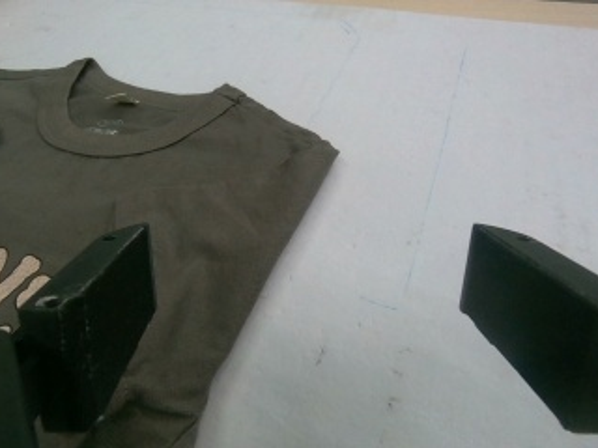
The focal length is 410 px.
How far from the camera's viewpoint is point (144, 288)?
0.310ft

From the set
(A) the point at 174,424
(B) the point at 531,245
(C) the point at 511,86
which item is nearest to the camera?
(B) the point at 531,245

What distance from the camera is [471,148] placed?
21.2cm

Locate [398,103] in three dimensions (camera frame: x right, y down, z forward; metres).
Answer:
(0.058, -0.070, 0.240)

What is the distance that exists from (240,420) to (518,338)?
9.0 centimetres

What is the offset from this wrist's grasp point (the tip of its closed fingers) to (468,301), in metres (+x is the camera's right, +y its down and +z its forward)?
(0.041, 0.013, -0.010)

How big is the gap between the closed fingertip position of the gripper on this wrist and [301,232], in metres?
0.070

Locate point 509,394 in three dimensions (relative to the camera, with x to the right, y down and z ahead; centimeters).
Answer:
(6.8, 5.6, 13.6)

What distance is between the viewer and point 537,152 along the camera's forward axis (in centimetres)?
20.8

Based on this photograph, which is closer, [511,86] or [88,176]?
[88,176]

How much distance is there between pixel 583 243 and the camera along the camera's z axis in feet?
0.566

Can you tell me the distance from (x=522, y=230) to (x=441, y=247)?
1.40 inches

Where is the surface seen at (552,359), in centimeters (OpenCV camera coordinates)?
(4.6, 2.5, 7.6)

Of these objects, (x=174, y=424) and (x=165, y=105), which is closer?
(x=174, y=424)

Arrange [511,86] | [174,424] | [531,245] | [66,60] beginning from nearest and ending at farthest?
[531,245] < [174,424] < [511,86] < [66,60]

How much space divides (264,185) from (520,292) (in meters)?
0.136

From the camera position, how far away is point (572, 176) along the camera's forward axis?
19.7cm

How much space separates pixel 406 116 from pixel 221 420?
0.181 metres

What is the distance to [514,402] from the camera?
0.442ft

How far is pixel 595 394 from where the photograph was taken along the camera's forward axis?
70 mm

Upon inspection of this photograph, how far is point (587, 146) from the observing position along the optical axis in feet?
0.686

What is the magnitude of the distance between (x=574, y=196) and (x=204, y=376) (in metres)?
0.175

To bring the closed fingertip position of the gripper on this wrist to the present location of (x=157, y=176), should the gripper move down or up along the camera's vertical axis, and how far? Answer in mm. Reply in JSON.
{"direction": "up", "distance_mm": 31}

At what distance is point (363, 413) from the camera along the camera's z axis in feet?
0.440

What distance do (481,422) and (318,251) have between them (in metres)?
0.084

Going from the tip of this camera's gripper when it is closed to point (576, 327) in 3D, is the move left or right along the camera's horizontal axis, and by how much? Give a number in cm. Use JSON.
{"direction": "right", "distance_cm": 4.6}

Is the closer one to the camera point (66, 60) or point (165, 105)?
point (165, 105)
